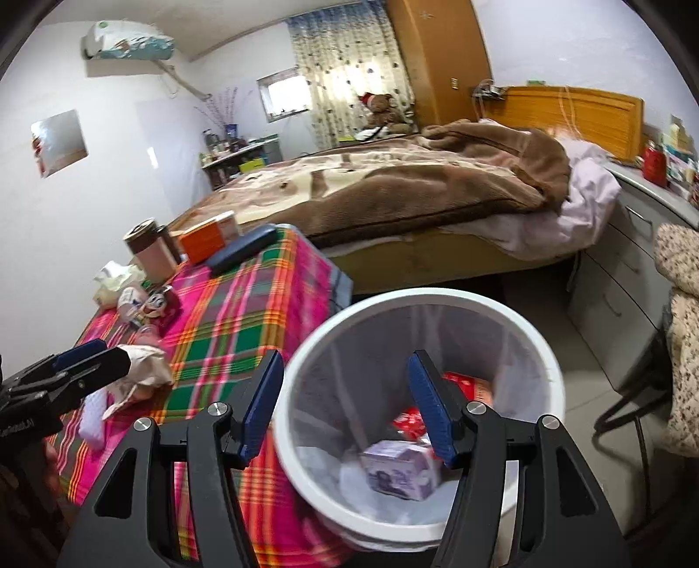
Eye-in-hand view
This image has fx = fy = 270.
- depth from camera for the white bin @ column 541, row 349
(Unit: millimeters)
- Close to 178 mm.
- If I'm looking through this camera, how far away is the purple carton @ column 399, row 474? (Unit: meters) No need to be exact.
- 0.20 m from the camera.
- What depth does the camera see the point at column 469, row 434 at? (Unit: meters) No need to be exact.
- Its depth is about 0.07 m.
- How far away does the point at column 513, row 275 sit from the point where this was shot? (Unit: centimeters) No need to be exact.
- The camera is 96 cm from the point at column 513, row 275.
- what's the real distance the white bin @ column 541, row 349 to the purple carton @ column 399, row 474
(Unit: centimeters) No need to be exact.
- Roughly 17 cm.
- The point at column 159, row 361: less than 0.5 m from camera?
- Yes.
